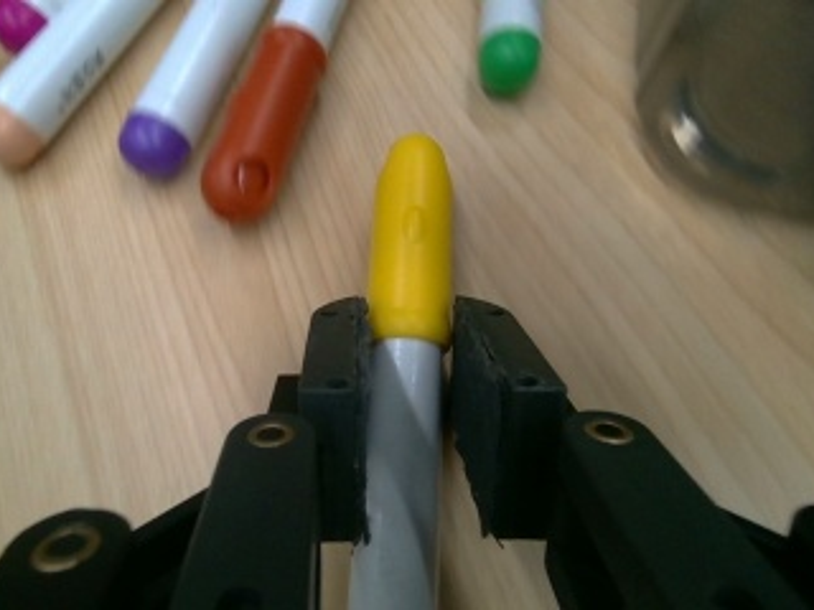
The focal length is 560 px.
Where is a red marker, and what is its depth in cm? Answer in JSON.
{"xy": [245, 169], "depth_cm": 11.5}
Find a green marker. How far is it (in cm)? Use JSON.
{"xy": [520, 47], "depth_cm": 12.6}
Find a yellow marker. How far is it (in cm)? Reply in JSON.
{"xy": [410, 285], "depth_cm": 9.0}
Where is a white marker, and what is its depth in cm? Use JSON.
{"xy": [181, 95], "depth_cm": 12.0}
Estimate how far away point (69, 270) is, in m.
0.122
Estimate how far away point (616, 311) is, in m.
0.118
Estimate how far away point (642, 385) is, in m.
0.113
